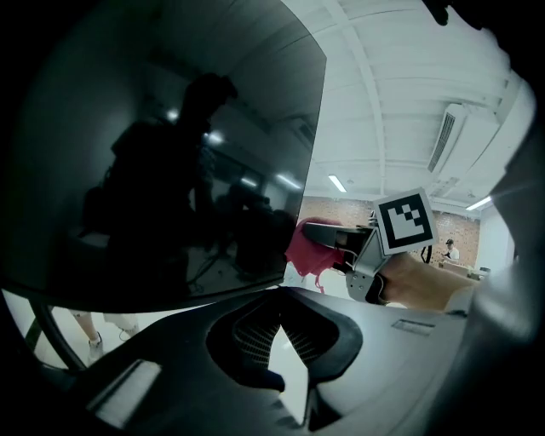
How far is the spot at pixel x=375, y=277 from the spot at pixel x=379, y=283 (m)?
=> 0.016 m
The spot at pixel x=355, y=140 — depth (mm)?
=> 1937 mm
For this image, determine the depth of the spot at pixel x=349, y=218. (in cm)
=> 400.6 cm
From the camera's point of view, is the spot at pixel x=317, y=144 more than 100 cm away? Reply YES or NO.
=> YES
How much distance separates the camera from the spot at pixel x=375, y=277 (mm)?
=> 135 mm
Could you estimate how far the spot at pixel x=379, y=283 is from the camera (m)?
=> 0.136 m
